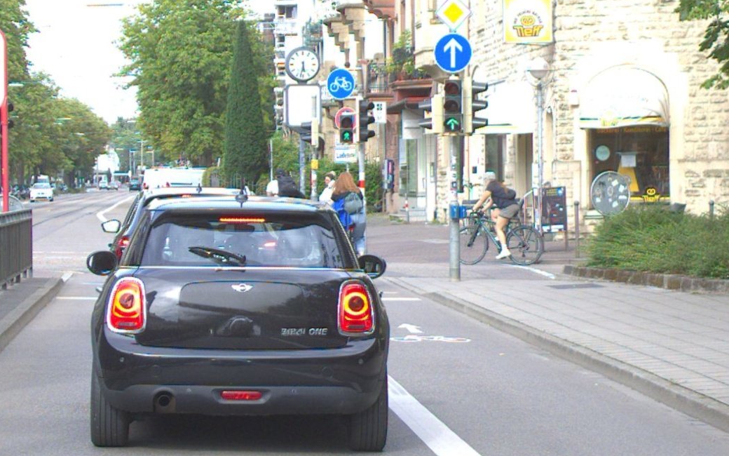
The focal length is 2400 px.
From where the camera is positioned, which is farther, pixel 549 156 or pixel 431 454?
pixel 549 156

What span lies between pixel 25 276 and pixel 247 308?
55.3 feet

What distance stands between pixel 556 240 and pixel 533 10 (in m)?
5.41

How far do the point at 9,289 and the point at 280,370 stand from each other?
14108 mm

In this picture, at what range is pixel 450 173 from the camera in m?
73.3

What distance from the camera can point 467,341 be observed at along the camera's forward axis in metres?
23.3

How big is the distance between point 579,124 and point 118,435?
3702cm

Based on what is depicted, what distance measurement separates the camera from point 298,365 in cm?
1271

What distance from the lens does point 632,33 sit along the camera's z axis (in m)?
49.0

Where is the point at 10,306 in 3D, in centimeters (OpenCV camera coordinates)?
(-380, 84, 2570)

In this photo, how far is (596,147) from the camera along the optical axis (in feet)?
162

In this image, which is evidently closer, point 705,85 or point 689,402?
point 689,402

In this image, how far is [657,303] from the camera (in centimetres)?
2701

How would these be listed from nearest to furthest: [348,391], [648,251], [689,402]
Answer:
1. [348,391]
2. [689,402]
3. [648,251]

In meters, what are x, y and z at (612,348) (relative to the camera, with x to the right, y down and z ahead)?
(2.16, 1.04, 20.99)

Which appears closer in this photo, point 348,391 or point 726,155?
point 348,391

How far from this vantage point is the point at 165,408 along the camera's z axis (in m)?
12.8

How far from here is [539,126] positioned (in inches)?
2084

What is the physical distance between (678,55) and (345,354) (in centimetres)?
3653

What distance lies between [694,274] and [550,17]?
20.4 m

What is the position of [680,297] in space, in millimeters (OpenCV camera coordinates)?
(3630, 796, 27665)

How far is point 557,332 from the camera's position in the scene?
23.5 m

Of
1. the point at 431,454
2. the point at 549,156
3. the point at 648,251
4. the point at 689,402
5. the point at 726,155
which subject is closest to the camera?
the point at 431,454
